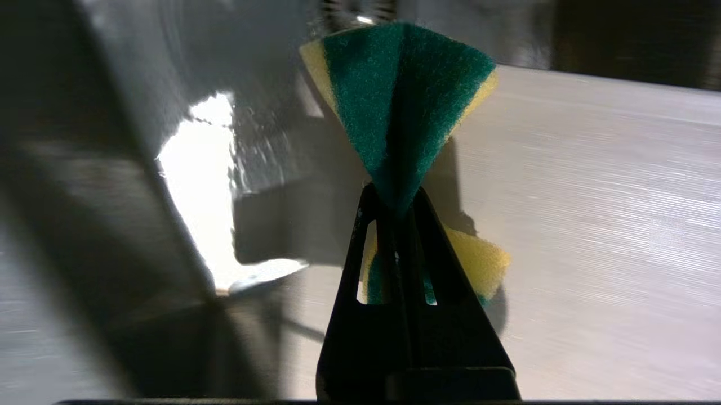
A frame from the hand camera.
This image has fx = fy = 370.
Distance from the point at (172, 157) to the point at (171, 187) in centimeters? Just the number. 2.8
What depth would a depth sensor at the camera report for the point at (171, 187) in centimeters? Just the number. 34.7
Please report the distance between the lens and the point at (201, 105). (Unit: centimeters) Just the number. 34.5
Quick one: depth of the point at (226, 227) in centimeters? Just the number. 37.1
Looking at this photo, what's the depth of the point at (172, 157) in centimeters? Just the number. 34.3
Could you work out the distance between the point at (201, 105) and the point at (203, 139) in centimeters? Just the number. 3.2
